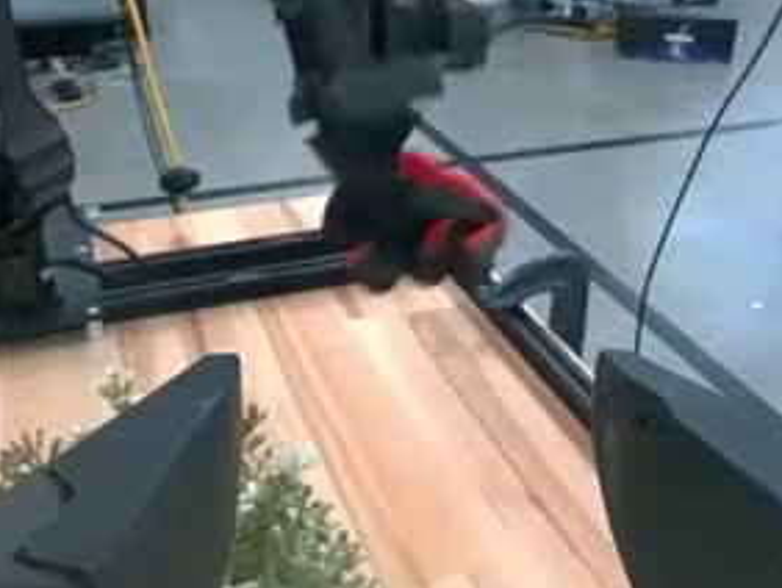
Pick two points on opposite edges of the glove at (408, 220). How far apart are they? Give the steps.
True span ≈ 10.4 cm
Edge pixels: (325, 230), (501, 209)
Apparent span = √((501 - 325)² + (230 - 209)²) = 177 px
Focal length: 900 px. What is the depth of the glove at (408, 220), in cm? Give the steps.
Distance from the camera = focal length × true span / apparent span = 900 × 10.4 / 177 = 52.9 cm
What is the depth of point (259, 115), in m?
3.701
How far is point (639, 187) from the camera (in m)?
3.106
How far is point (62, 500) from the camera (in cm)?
6.6
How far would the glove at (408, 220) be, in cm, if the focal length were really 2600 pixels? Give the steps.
Distance from the camera = focal length × true span / apparent span = 2600 × 10.4 / 177 = 152.8 cm
